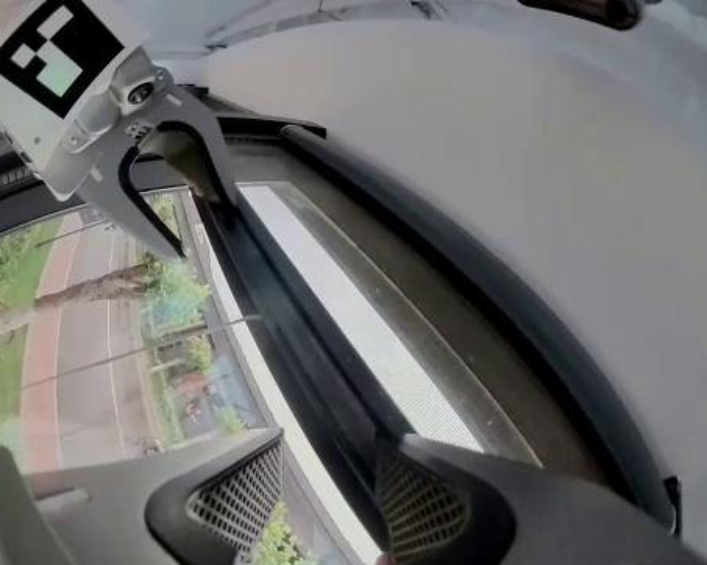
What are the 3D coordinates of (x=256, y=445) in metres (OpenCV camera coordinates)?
(-0.033, 0.056, 0.064)

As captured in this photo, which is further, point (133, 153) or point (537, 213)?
point (537, 213)

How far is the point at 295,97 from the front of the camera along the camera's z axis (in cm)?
52.2

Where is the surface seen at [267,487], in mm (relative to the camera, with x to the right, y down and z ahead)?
(-32, 79, 66)

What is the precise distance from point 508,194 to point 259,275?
293mm

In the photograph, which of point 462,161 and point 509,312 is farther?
point 462,161

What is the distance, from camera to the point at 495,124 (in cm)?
24.4

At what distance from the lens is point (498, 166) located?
10.13 inches

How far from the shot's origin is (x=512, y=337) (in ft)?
0.557

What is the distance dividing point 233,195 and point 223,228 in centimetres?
2.6

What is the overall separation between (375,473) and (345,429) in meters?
0.024

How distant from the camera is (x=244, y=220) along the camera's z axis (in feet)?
0.474

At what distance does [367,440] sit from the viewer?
9.0 centimetres

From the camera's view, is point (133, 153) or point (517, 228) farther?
point (517, 228)

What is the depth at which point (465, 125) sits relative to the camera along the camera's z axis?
0.891 feet

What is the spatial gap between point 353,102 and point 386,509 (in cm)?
54.2

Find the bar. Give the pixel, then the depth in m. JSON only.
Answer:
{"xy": [280, 314], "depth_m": 0.118}

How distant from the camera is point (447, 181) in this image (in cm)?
31.6
